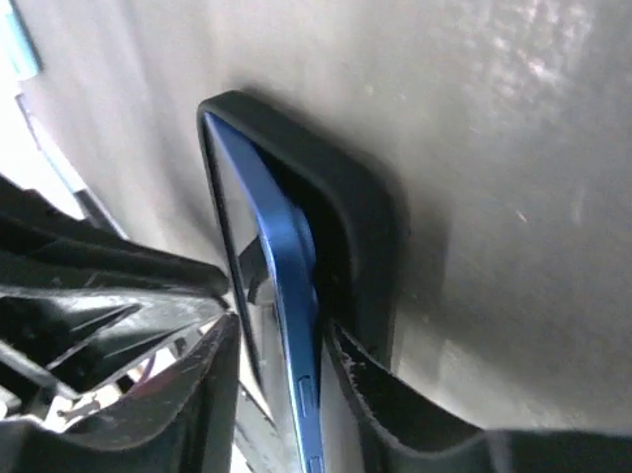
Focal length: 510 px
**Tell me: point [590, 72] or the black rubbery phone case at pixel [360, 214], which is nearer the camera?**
point [590, 72]

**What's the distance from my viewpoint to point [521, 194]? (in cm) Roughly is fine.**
around 9 centimetres

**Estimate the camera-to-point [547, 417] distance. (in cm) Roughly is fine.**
around 10 centimetres

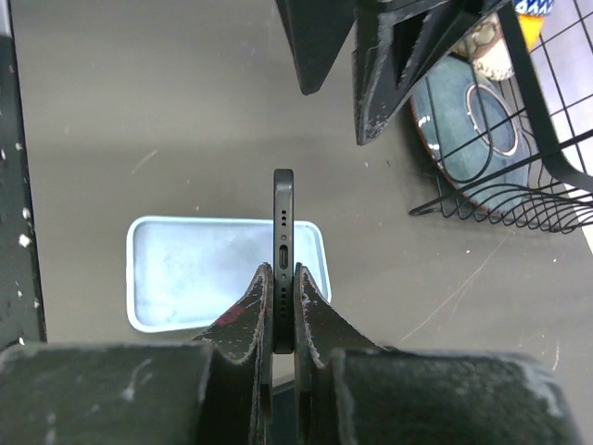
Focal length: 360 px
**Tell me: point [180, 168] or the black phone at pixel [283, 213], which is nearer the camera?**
the black phone at pixel [283, 213]

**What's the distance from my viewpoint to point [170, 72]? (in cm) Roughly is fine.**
around 30 centimetres

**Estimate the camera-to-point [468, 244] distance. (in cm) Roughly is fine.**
around 42 centimetres

